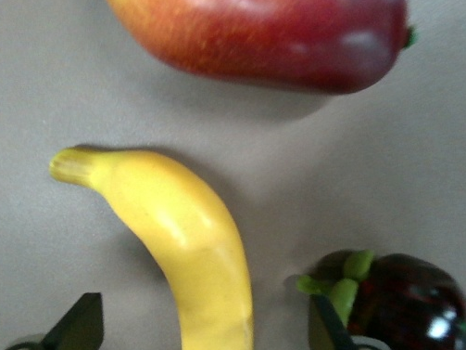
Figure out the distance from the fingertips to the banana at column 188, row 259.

3 centimeters.

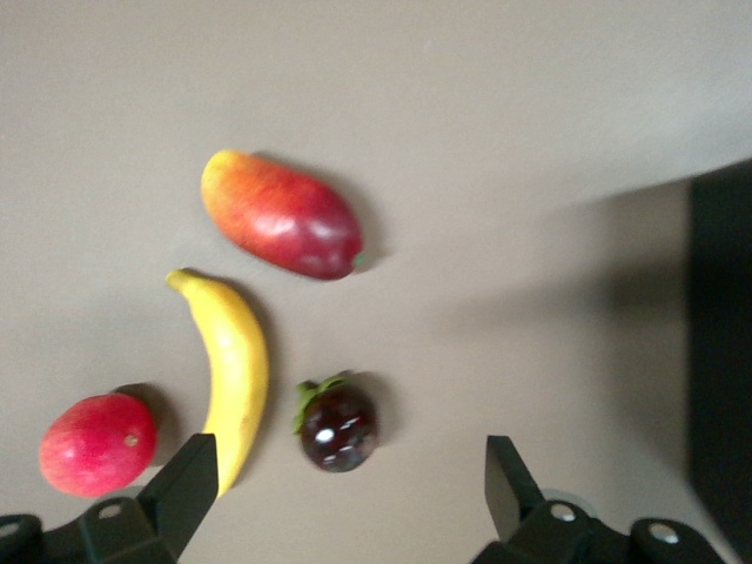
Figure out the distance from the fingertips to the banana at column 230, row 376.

19 centimeters.

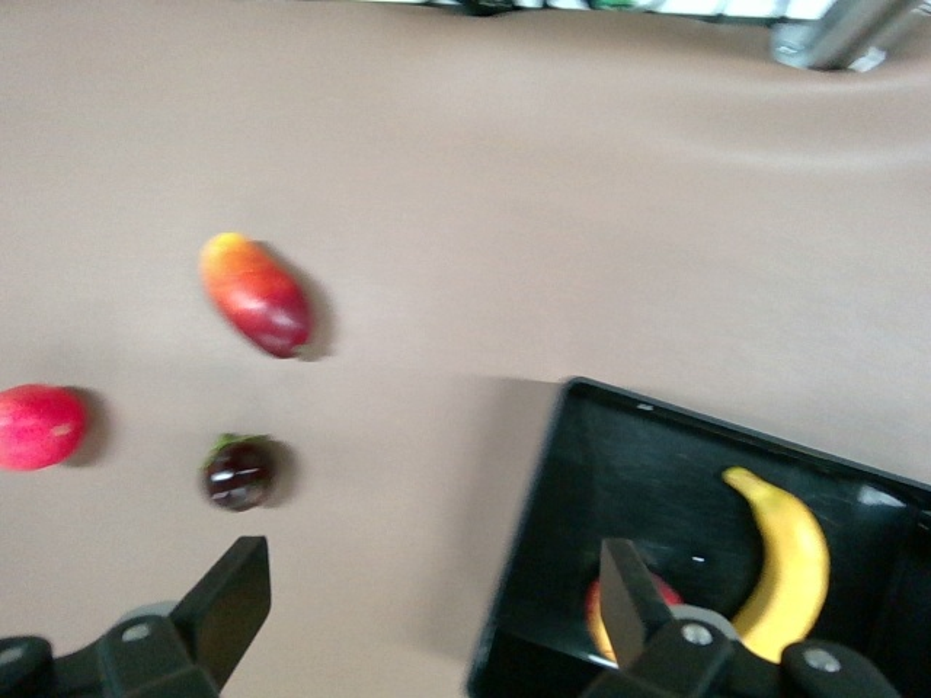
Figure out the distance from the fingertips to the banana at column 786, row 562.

38 centimeters.

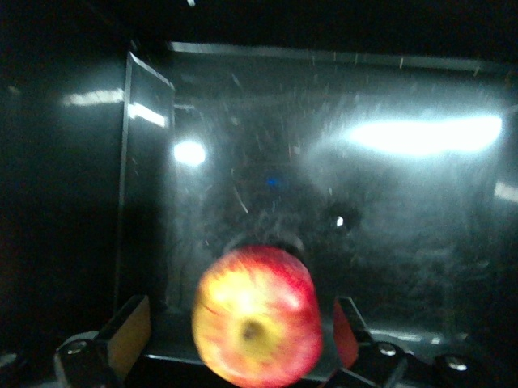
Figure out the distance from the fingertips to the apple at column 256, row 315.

2 centimeters.

